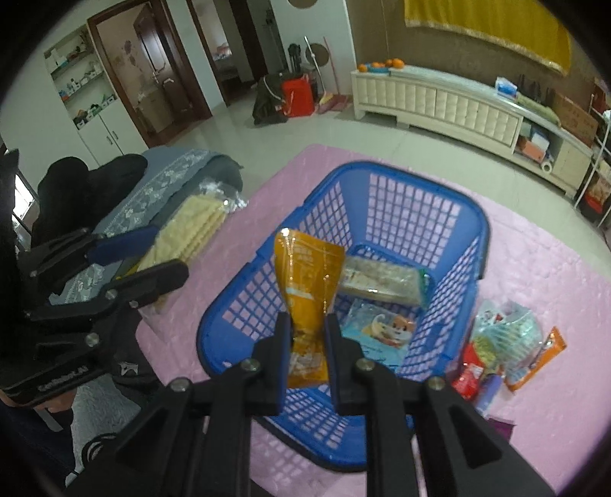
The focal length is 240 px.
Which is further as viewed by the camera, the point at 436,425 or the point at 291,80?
the point at 291,80

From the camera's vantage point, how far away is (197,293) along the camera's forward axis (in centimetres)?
32.8

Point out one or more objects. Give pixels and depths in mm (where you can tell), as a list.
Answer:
- single blue plastic lattice basket [416, 214]: 245 mm
- pink quilted cloth [535, 275]
- light-blue cartoon sachet [382, 331]: 218 mm
- beige bar [378, 285]: 246 mm

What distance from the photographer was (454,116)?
99.4 centimetres

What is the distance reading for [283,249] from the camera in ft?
0.415

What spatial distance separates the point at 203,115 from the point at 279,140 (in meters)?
1.588

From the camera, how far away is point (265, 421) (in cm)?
11.4

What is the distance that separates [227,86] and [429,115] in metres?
3.239

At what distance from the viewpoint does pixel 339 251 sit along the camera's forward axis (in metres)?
0.137

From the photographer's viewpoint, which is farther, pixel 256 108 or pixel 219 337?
pixel 256 108

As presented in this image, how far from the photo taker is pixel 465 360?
19.9 centimetres

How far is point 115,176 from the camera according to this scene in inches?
21.06

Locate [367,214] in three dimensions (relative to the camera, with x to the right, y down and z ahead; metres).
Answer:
(0.079, -0.058, 0.289)

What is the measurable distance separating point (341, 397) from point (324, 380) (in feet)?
0.156

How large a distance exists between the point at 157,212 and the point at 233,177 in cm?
26.4

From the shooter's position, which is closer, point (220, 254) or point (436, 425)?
point (436, 425)

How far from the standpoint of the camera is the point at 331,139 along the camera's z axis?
1323mm

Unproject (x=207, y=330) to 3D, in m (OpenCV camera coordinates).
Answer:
(-0.072, 0.051, 0.153)
